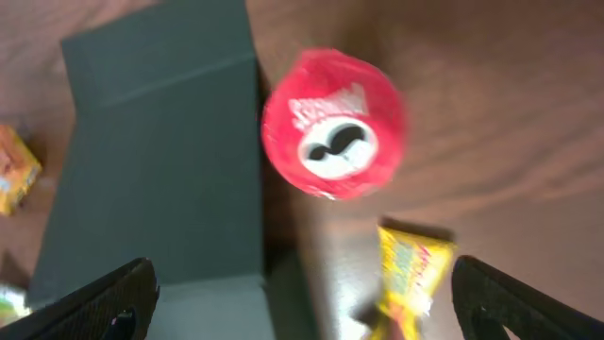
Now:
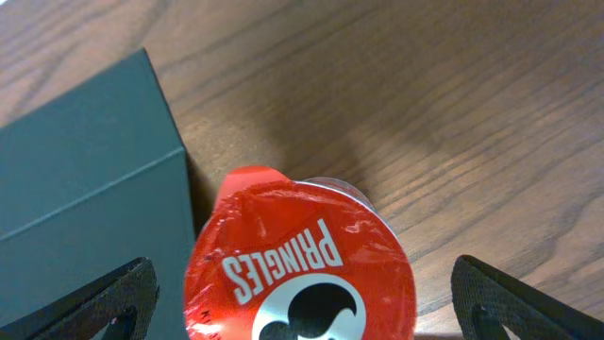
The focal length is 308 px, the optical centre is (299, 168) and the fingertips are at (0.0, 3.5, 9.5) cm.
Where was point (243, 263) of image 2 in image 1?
[302, 103]
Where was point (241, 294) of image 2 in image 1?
[297, 121]
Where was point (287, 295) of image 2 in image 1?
[327, 127]
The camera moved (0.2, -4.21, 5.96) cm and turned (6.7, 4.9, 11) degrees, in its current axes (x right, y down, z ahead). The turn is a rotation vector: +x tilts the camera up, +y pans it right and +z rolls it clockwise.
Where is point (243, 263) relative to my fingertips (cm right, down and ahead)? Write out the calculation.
Match in image 1: (302, 103)
Lens distortion: small
Without the rotation = (302, 103) rotated by (-6.7, -4.9, -11) degrees = (267, 143)
Parallax in y = 143 − 263 = -120 px
Pixels from centre = 143 − 168 = -25 px
Depth = (focal length × move down − pixels from centre × move ahead) / parallax = (308 × (-4.21) − (-25) × 5.96) / (-120) = (-1296.68 − (-149)) / (-120) = -1147.68 / (-120) = 9.6 cm
Right of the camera = (x − centre x) × depth / focal length = (243 − 299) × 9.6 / 308 = -1.7 cm
Down from the camera = (y − centre y) × depth / focal length = (263 − 168) × 9.6 / 308 = 3.0 cm
Offset = (right, down, depth) − fingertips = (-1.7, 3.0, 9.6) − (0.0, 3.5, 9.5) = (-1.7, -0.5, 0.1) cm
Would the fingertips close on that exact spot? yes
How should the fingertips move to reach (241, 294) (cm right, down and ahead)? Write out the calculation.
Match in image 1: (297, 121)
Lens distortion: small
Without the rotation = (297, 121) rotated by (-6.7, -4.9, -11) degrees = (265, 161)
Parallax in y = 161 − 294 = -133 px
Pixels from centre = 161 − 168 = -7 px
Depth = (focal length × move down − pixels from centre × move ahead) / parallax = (308 × (-4.21) − (-7) × 5.96) / (-133) = (-1296.68 − (-41.72)) / (-133) = -1254.96 / (-133) = 9.4 cm
Right of the camera = (x − centre x) × depth / focal length = (241 − 299) × 9.4 / 308 = -1.8 cm
Down from the camera = (y − centre y) × depth / focal length = (294 − 168) × 9.4 / 308 = 3.8 cm
Offset = (right, down, depth) − fingertips = (-1.8, 3.8, 9.4) − (0.0, 3.5, 9.5) = (-1.8, 0.3, -0.1) cm
Would the fingertips close on that exact spot? yes
